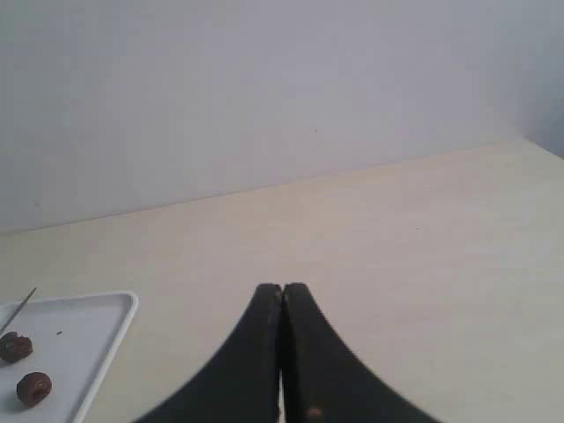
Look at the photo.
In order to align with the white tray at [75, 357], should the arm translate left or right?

left

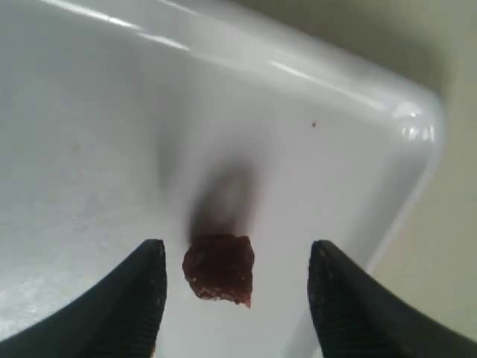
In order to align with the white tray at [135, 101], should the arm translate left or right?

left

